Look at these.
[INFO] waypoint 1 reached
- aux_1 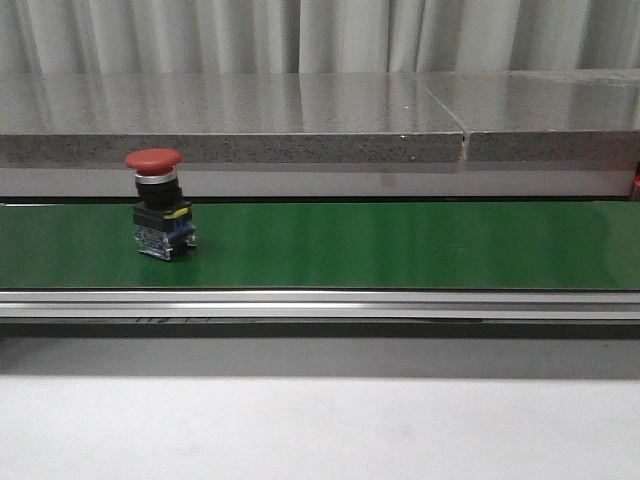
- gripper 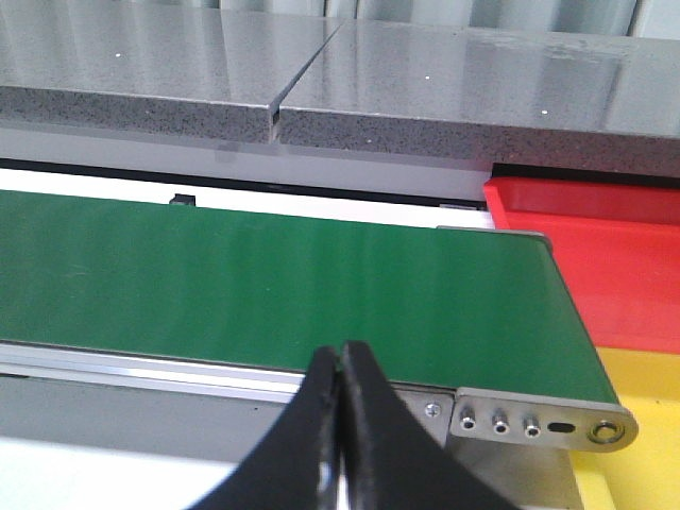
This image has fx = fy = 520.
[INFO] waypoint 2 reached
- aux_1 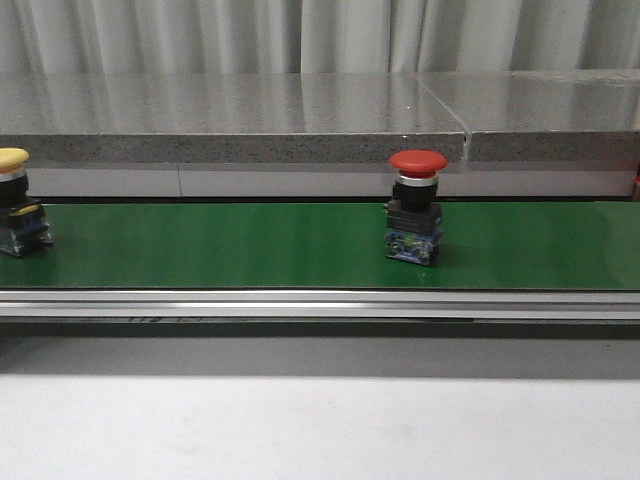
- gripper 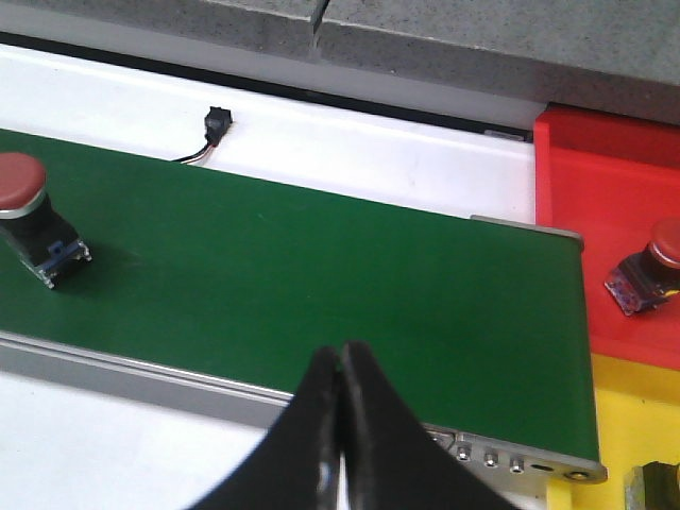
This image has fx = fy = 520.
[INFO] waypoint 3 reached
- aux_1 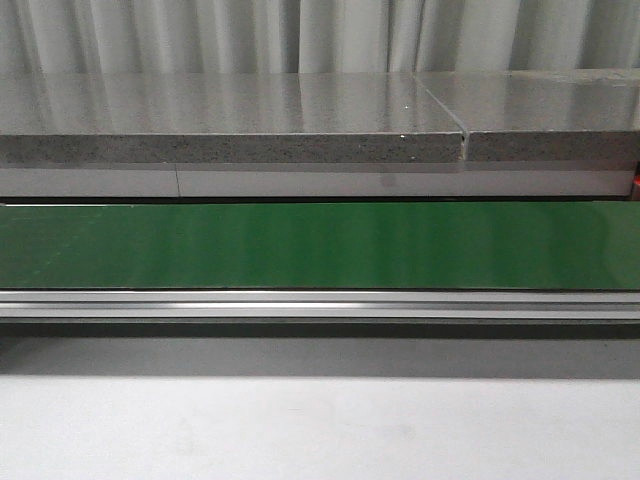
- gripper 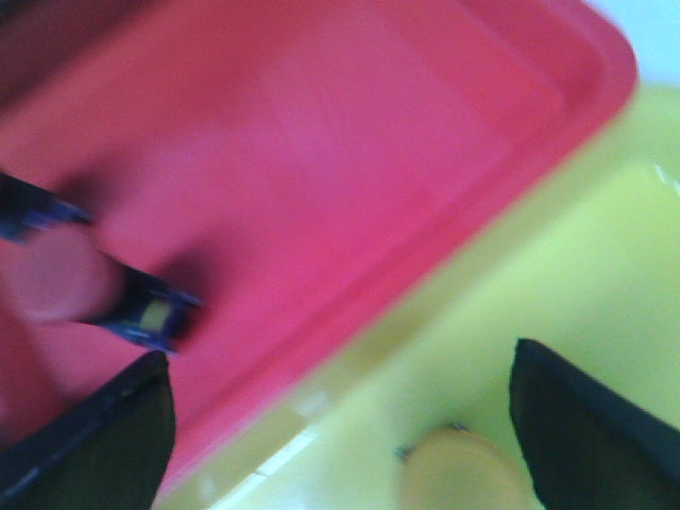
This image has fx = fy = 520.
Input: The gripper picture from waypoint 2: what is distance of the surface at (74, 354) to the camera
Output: The surface at (74, 354) sits about 29.6 cm away.
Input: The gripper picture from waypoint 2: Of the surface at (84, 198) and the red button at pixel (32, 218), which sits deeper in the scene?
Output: That would be the surface at (84, 198).
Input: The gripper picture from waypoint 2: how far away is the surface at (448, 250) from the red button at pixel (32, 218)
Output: Roughly 24.5 cm in a straight line.
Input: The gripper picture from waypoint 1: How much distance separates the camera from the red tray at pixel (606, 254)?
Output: I'd estimate 47.9 cm.
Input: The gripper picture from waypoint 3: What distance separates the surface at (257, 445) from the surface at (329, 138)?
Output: Looks like 15.4 cm.
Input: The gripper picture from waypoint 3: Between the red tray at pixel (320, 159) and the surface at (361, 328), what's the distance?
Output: Close to 10.1 cm.
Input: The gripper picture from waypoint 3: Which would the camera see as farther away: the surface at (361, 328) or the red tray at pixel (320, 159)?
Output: Probably the red tray at pixel (320, 159).
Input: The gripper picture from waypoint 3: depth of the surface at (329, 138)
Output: That's 27.7 cm.
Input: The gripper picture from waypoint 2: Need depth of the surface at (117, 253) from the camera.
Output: Around 33.2 cm.
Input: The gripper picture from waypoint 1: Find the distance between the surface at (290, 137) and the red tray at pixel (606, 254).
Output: They're about 31.4 cm apart.
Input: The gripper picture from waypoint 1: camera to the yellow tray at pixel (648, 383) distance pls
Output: Its depth is about 32.7 cm.
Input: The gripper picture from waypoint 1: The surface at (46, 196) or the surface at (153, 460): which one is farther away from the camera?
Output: The more distant is the surface at (46, 196).
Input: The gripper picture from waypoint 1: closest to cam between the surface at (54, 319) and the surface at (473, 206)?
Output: The surface at (54, 319), I think.
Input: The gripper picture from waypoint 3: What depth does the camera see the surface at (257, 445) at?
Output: 22.0 cm or so.
